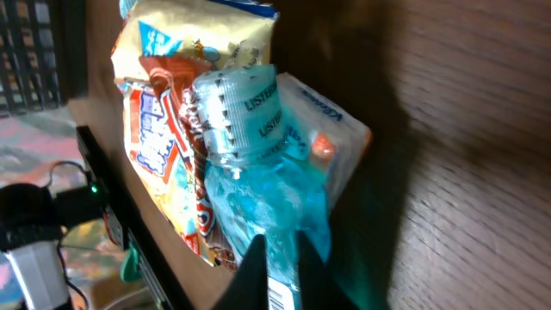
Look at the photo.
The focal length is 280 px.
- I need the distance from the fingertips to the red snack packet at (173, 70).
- approx. 8.7 centimetres
